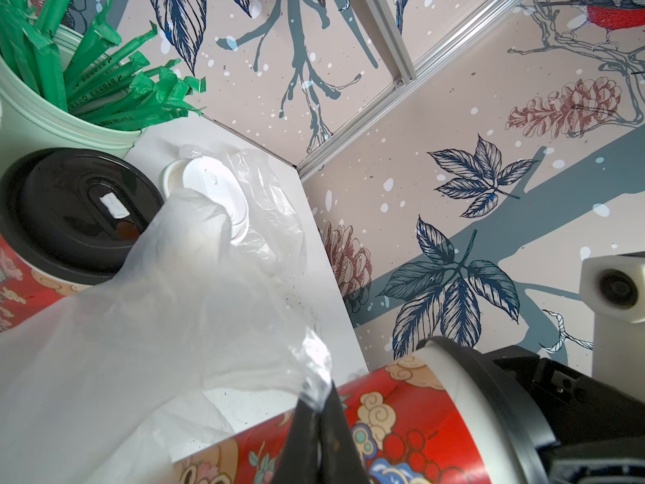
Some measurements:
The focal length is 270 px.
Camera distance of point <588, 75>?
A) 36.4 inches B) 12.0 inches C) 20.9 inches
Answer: C
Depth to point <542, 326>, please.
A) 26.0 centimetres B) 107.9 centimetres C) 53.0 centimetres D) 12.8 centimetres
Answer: C
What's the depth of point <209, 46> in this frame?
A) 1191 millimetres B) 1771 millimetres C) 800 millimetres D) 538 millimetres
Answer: D
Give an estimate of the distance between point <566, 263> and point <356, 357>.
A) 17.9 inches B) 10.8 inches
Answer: A
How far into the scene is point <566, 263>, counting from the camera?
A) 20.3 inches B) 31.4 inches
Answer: A
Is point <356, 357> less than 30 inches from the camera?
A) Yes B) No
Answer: A
